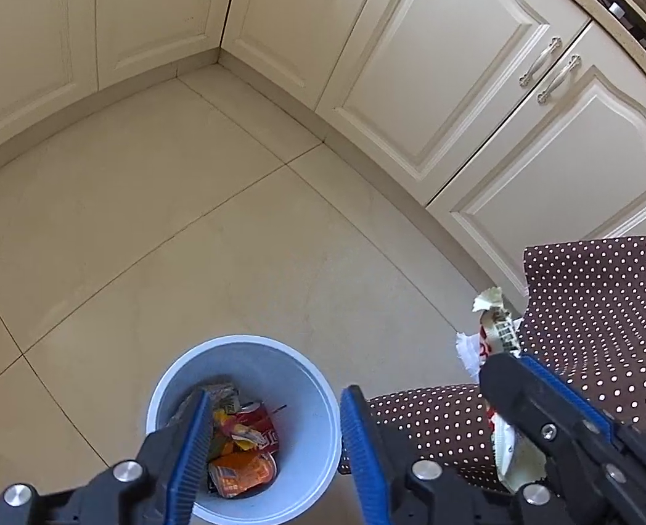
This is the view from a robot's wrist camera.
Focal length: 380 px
lens-to-spot at pixel (283, 425) distance: 23.5 in
the spot at pixel (527, 469) vs the spot at pixel (63, 185) farther: The spot at pixel (63, 185)
camera depth of the spot at pixel (287, 149): 40.8 in
the spot at pixel (292, 328) vs the spot at pixel (257, 448) farther: The spot at pixel (292, 328)
viewer distance to the spot at pixel (512, 62): 24.5 in
